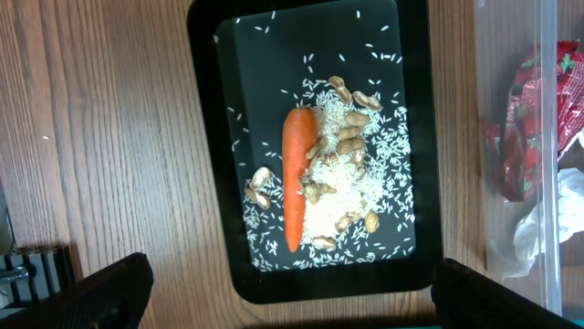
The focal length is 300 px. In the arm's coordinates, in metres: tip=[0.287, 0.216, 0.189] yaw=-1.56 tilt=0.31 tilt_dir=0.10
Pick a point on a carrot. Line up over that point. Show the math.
Carrot: pixel (297, 174)
Going straight down, the gripper lands at: (297, 176)
Offset right in the image ≈ -0.001 m
Offset up in the image ≈ 0.002 m
Image right, in the arm's axes = (cos(yaw), sin(yaw)) = (cos(-1.56), sin(-1.56)) = (0.011, -1.000)
Image up, in the arm's axes = (-sin(yaw), cos(yaw)) = (1.000, 0.011)
Move = offset right × image right + offset up × image up = -0.001 × (0.011, -1.000) + 0.002 × (1.000, 0.011) = (0.002, 0.001) m
New position = tip + move = (0.287, 0.216) + (0.002, 0.001) = (0.289, 0.217) m
Distance to move = √(0.002² + 0.001²) = 0.002 m
Lined up already (within 0.02 m)? 0.002 < 0.02, so yes
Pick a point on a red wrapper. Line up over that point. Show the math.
Red wrapper: pixel (525, 137)
Going straight down, the gripper lands at: (297, 176)
Offset right in the image ≈ 0.177 m
Offset up in the image ≈ 0.038 m
Image right, in the arm's axes = (cos(yaw), sin(yaw)) = (cos(-1.56), sin(-1.56)) = (0.011, -1.000)
Image up, in the arm's axes = (-sin(yaw), cos(yaw)) = (1.000, 0.011)
Move = offset right × image right + offset up × image up = 0.177 × (0.011, -1.000) + 0.038 × (1.000, 0.011) = (0.040, -0.177) m
New position = tip + move = (0.287, 0.216) + (0.040, -0.177) = (0.327, 0.039) m
Distance to move = √(0.040² + (-0.177)²) = 0.181 m
Lined up already (within 0.02 m)? 0.181 ≥ 0.02, so no
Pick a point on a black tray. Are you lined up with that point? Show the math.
Black tray: pixel (217, 137)
Going straight down, the gripper lands at: (297, 176)
Offset right in the image ≈ -0.076 m
Offset up in the image ≈ 0.032 m
Image right, in the arm's axes = (cos(yaw), sin(yaw)) = (cos(-1.56), sin(-1.56)) = (0.011, -1.000)
Image up, in the arm's axes = (-sin(yaw), cos(yaw)) = (1.000, 0.011)
Move = offset right × image right + offset up × image up = -0.076 × (0.011, -1.000) + 0.032 × (1.000, 0.011) = (0.031, 0.076) m
New position = tip + move = (0.287, 0.216) + (0.031, 0.076) = (0.318, 0.292) m
Distance to move = √(0.031² + 0.076²) = 0.082 m
Lined up (within 0.02 m)? 0.082 ≥ 0.02, so no
